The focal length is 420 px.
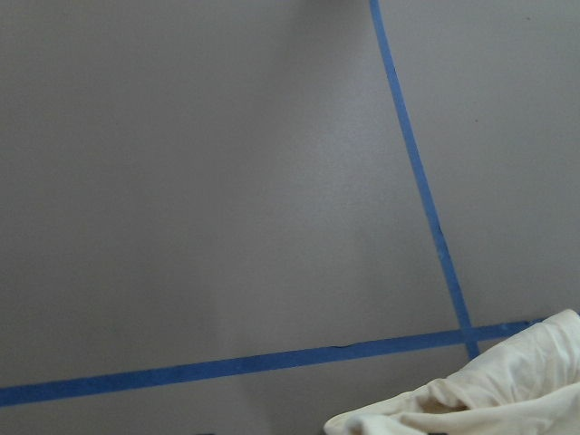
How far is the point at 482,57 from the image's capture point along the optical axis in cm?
41.8

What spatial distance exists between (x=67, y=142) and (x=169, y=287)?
0.423 feet

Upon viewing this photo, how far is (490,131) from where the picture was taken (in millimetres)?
383

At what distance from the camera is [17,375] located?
0.788 feet

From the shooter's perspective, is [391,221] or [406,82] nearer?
[391,221]

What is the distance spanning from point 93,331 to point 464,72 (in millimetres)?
385

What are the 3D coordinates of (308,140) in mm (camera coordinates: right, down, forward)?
(15, -64, 340)

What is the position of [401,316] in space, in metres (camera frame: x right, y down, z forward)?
(0.079, 0.069, 0.300)

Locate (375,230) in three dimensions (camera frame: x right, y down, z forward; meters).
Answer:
(0.065, 0.008, 0.321)

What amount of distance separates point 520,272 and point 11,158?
38.5 cm

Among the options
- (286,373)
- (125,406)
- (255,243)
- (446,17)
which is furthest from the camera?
(446,17)

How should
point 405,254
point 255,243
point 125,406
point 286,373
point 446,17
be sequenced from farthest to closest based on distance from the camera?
point 446,17 → point 405,254 → point 255,243 → point 286,373 → point 125,406

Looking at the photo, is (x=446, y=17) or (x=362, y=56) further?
(x=446, y=17)

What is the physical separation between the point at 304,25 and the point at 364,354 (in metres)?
0.290

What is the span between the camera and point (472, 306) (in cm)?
31.4

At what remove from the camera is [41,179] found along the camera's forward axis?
28.5cm

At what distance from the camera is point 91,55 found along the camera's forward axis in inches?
12.99

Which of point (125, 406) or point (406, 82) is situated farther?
point (406, 82)

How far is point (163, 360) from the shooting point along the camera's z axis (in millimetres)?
259

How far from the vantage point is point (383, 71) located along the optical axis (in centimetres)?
38.5

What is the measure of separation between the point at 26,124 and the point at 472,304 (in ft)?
1.146

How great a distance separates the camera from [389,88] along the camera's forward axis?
1.242ft

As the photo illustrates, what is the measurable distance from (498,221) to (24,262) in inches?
13.77
